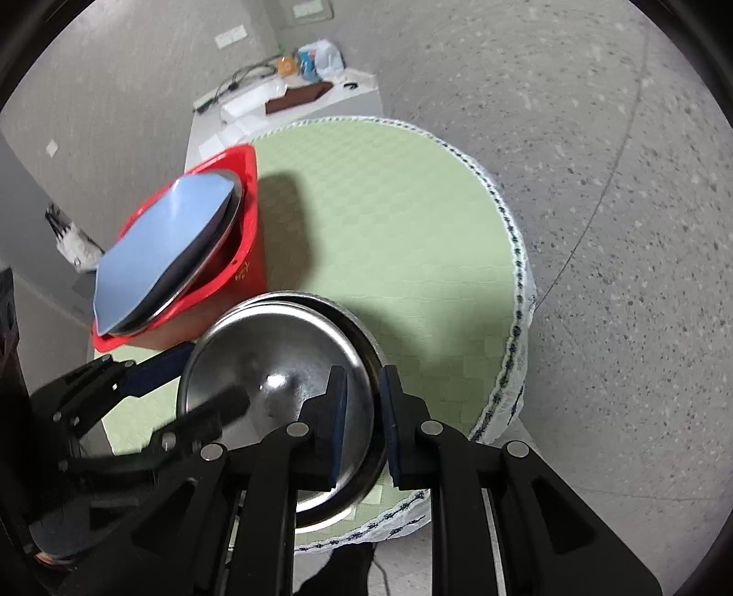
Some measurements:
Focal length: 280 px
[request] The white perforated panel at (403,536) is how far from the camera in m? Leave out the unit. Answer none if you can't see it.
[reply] none
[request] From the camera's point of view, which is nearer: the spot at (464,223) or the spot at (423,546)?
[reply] spot at (464,223)
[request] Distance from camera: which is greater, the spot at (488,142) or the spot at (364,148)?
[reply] spot at (488,142)
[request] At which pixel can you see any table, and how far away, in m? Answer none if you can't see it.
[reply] (390,220), 0.257 m
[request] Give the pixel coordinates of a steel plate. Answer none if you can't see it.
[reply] (236,193)
